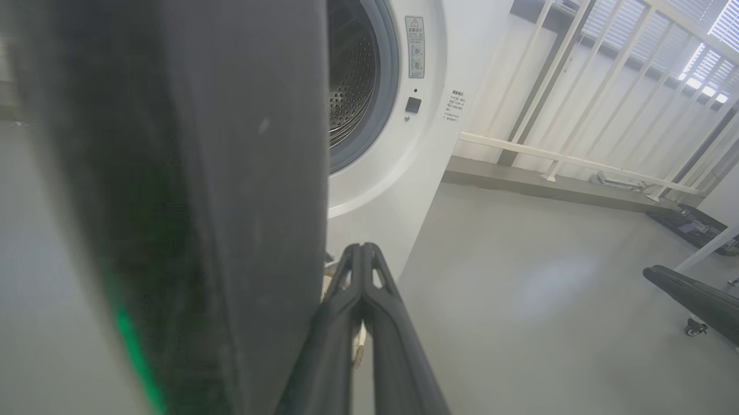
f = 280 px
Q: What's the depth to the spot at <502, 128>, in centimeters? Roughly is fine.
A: 147 centimeters.
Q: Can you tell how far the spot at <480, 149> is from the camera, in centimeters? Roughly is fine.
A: 160 centimeters.
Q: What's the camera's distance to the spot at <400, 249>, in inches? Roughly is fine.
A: 24 inches.
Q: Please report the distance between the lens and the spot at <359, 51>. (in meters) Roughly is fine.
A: 0.44 meters.
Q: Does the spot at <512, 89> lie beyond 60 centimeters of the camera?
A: Yes.
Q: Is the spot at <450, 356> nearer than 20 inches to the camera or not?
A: No.
